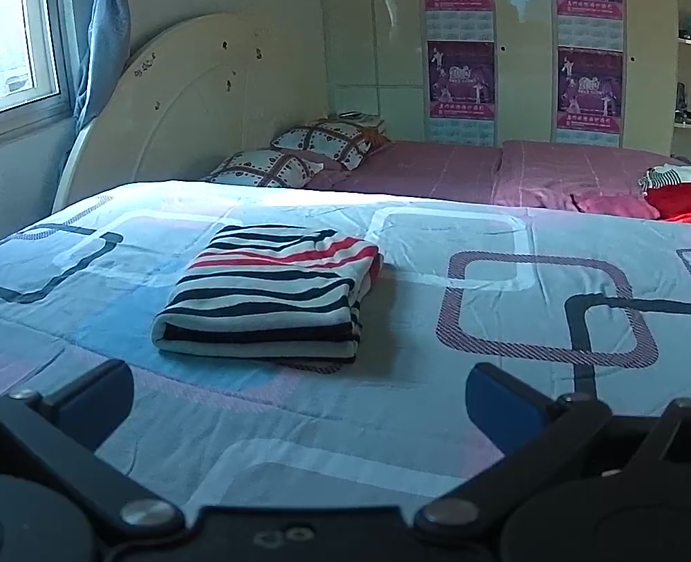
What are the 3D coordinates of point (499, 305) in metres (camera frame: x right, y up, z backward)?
(0.188, -0.032, -0.612)

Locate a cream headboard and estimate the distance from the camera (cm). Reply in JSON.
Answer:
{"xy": [191, 100], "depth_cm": 171.1}

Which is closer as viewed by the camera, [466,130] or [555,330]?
[555,330]

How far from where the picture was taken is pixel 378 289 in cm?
65.6

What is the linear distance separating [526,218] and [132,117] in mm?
1197

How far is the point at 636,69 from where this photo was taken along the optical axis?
244.7 centimetres

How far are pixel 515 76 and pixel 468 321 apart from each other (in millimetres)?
2580

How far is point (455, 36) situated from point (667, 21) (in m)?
1.30

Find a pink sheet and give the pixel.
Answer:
(488, 173)

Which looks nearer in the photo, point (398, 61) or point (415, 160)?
point (415, 160)

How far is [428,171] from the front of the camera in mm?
2094

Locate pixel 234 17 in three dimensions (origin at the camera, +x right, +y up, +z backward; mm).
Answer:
(-438, 1071, -1873)

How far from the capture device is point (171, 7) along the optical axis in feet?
5.25

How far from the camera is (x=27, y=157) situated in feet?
3.89

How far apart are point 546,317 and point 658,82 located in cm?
271.3

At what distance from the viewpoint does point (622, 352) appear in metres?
0.50

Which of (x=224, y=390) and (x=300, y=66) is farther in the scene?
(x=300, y=66)

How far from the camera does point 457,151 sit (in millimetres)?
2377

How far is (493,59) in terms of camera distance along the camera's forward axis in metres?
2.68
